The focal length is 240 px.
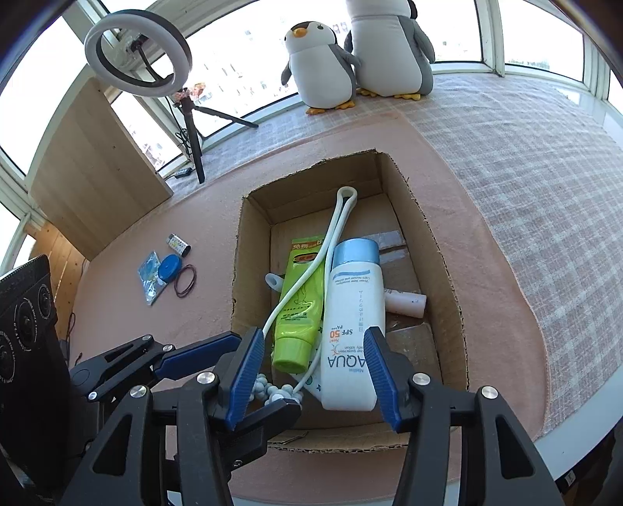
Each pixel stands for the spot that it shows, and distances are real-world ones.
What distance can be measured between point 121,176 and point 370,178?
1.933ft

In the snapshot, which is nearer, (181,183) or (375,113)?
(375,113)

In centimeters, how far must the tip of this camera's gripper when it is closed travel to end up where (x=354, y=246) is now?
10.1

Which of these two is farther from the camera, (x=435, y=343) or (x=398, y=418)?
(x=435, y=343)

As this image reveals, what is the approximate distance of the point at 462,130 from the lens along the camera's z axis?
0.287 metres

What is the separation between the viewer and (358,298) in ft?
0.576

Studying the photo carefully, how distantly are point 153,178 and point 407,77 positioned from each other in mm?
598

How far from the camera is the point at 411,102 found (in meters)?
0.360

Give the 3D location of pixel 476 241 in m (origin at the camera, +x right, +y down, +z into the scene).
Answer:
(0.172, -0.030, 0.209)

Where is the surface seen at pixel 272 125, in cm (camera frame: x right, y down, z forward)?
(-9.2, -33.5, 47.7)

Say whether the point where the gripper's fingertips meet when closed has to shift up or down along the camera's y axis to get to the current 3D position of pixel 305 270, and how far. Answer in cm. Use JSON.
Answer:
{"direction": "up", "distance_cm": 3.6}

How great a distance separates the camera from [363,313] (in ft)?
0.554

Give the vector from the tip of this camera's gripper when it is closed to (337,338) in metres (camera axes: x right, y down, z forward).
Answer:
(0.017, 0.012, 0.035)

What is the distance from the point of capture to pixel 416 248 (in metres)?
0.204

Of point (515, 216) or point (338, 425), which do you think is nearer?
point (338, 425)

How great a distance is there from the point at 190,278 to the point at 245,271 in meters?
0.156

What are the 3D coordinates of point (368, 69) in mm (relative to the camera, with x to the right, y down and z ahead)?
(109, -390, 335)

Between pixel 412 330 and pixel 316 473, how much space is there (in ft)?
0.535

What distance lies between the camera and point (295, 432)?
6.97 inches

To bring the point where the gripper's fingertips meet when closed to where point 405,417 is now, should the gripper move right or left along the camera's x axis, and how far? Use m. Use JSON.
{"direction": "right", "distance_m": 0.028}

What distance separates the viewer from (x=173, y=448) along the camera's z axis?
8.51 inches

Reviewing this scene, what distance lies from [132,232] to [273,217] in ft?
1.642

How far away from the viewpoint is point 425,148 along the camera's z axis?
28.8 cm

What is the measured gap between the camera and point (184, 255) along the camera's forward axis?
0.360 metres

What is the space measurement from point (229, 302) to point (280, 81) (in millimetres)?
518

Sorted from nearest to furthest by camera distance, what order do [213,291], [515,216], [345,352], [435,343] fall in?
1. [345,352]
2. [435,343]
3. [515,216]
4. [213,291]

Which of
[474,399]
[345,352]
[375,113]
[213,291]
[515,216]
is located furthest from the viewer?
[375,113]
